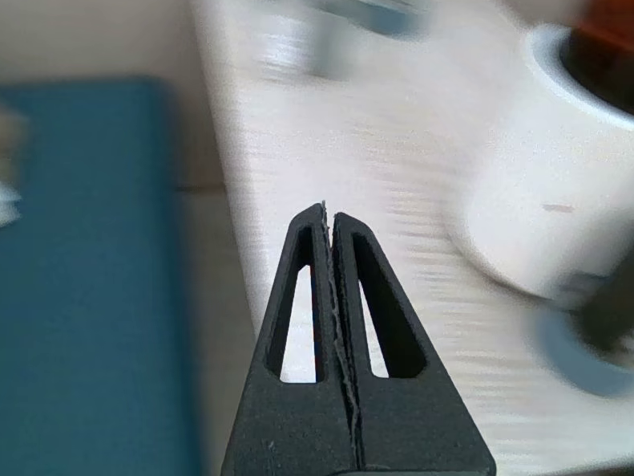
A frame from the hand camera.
### Let me know the depth of pixel <553, 312>. A rough figure will do. Spell it out.
Fifty-six centimetres.

### How far back is pixel <204, 273> relative to pixel <70, 159>, as seen by the camera? A rough figure will do. Spell it out.
Forty-two centimetres.

### How far does pixel <288, 171> sit from pixel <553, 312>? A rough figure will do. Spell it out.
Thirty-six centimetres.

### For pixel <288, 171> and pixel <586, 129>, whose distance to the camera is larger?
Pixel <288, 171>.

### Please give distance of pixel <338, 165> from pixel <314, 113>. A rough figure will do. Spell it out.
Thirteen centimetres.

### What is the distance between the camera and pixel <338, 165>? A rough figure will do. Spell it out.
Seventy-three centimetres.

### Depth estimate for pixel <314, 113>, please. A rough figure will do. Spell it out.
Eighty-one centimetres.

